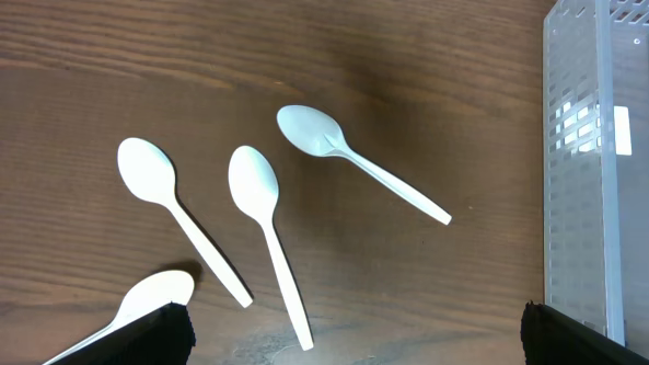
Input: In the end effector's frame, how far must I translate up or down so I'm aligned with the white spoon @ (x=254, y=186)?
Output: Down by 45 mm.
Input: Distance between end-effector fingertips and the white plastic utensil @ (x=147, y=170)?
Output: 256 mm.
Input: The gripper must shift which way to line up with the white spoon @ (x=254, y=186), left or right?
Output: Left.
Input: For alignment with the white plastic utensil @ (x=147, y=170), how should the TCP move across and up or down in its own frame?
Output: Left by 165 mm and down by 33 mm.
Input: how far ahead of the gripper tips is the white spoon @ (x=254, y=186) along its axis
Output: 189 mm.
